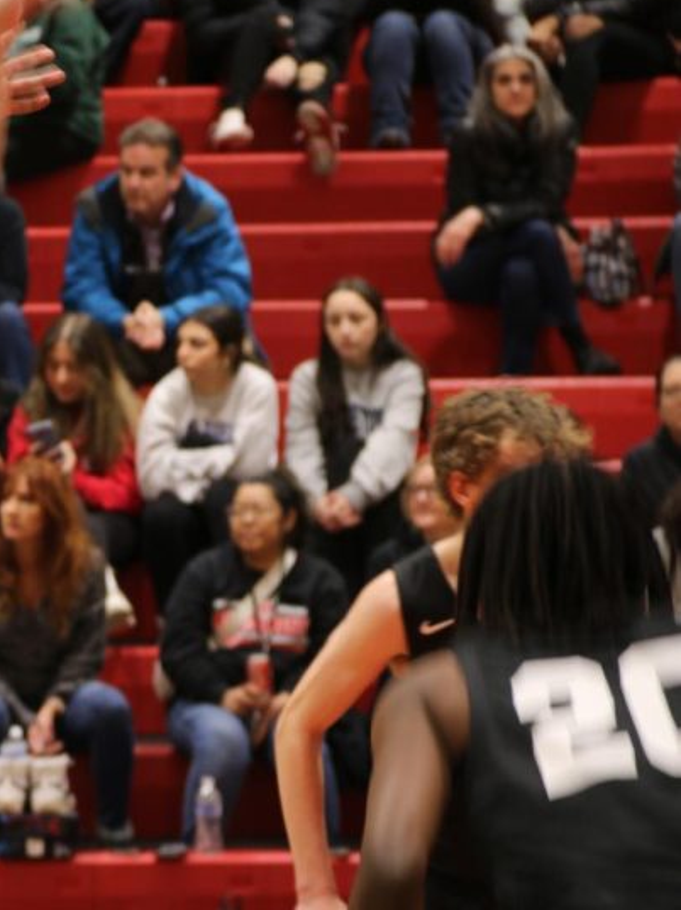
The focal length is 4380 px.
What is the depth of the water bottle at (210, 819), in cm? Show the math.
Edges: (208, 775), (208, 853)
True span ≈ 25.0 cm
Span in pixels = 853 − 775 = 78 px
Depth = focal length × true span ÷ span in pixels = 4380 × 25.0 ÷ 78 = 1403.8 cm
